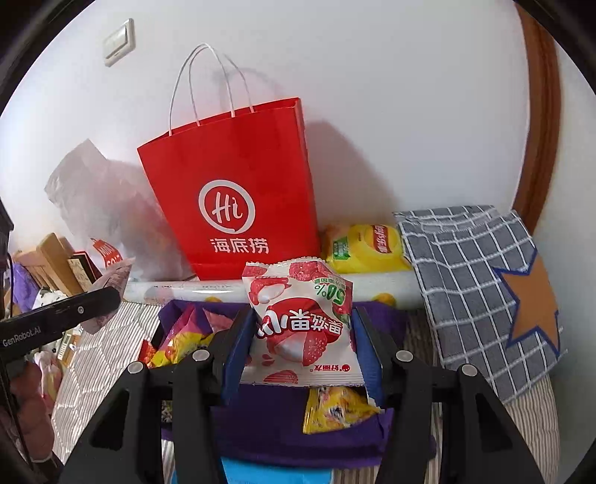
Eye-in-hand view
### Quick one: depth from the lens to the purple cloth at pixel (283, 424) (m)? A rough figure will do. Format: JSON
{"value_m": 0.21}

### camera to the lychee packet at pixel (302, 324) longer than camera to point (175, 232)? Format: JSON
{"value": false}

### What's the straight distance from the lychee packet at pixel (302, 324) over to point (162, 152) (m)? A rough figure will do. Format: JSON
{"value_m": 0.28}

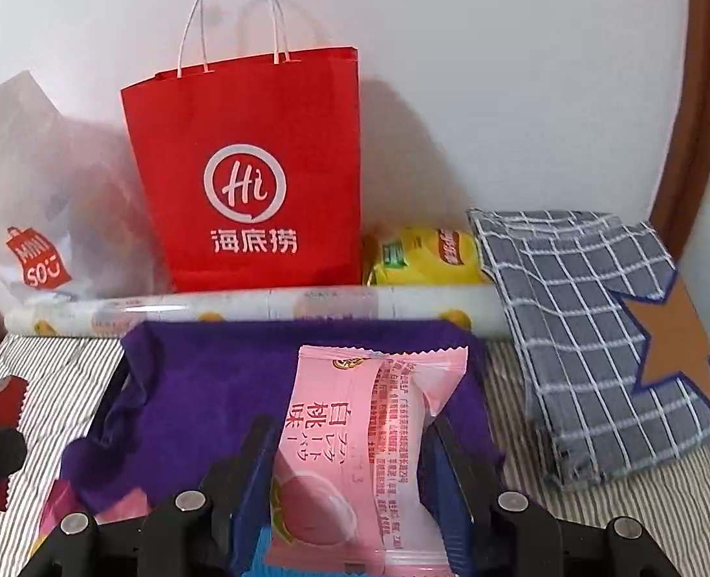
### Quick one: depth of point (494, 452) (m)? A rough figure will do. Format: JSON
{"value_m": 0.26}

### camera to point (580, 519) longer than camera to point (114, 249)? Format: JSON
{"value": false}

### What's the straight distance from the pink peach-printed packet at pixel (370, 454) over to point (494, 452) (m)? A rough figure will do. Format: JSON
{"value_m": 0.21}

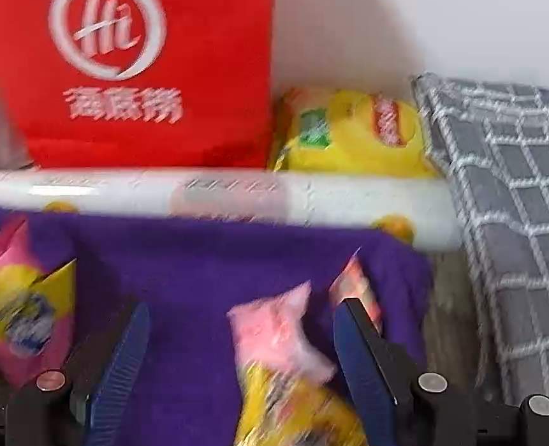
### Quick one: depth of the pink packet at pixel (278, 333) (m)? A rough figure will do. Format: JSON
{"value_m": 0.23}

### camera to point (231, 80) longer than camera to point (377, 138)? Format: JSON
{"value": false}

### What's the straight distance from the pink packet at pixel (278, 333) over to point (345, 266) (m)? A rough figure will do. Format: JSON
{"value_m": 0.06}

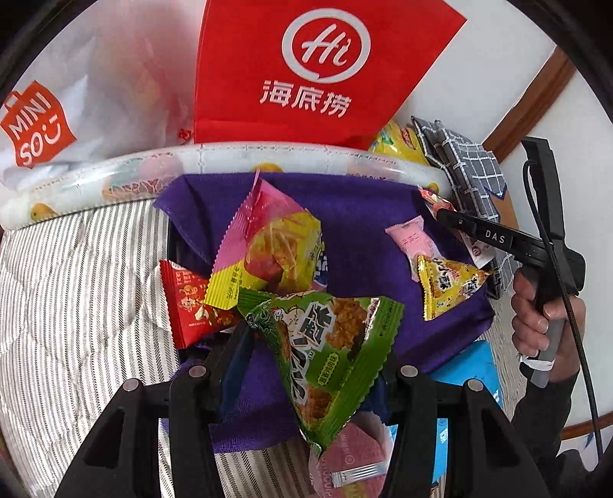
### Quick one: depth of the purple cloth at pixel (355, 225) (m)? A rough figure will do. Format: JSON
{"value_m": 0.25}

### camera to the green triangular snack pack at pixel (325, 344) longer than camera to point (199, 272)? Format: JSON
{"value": false}

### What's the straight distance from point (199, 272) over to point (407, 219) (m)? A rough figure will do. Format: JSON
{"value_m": 0.25}

